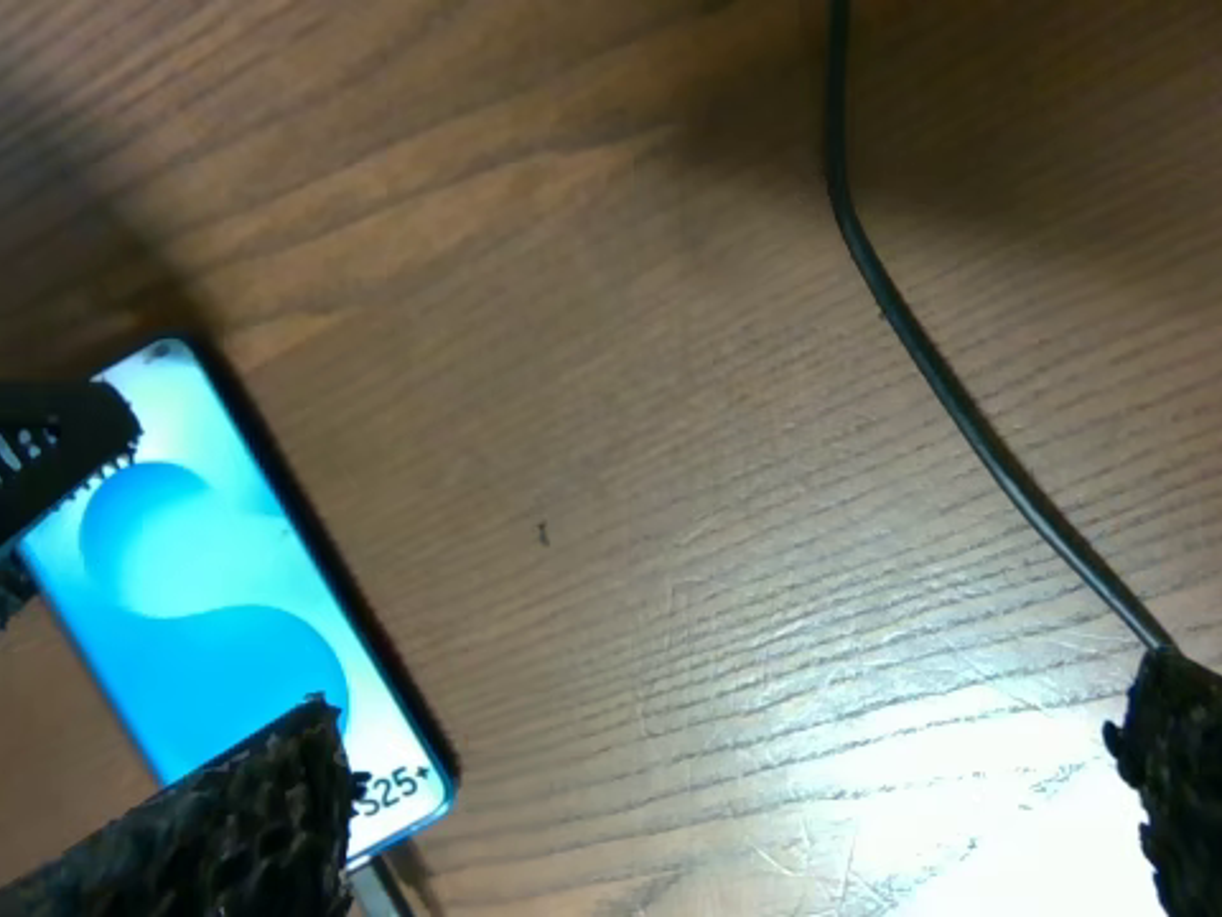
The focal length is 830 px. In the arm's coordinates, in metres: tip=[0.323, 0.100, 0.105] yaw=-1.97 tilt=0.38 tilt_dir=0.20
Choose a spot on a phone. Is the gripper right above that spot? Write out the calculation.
Phone: pixel (189, 571)
Spot straight below the gripper: (810, 542)
Error right in the image ≈ -0.178 m
Error up in the image ≈ -0.018 m
Image right, in the arm's axes = (cos(yaw), sin(yaw)) = (cos(-1.97), sin(-1.97)) = (-0.389, -0.921)
Image up, in the arm's axes = (-sin(yaw), cos(yaw)) = (0.921, -0.389)
Move = error right × image right + error up × image up = -0.178 × (-0.389, -0.921) + (-0.018) × (0.921, -0.389) = (0.053, 0.171) m
Goal = tip + move = (0.323, 0.100) + (0.053, 0.171) = (0.376, 0.271) m
Length of the move = √(0.053² + 0.171²) = 0.179 m
Lined up (within 0.02 m)? 0.179 ≥ 0.02, so no
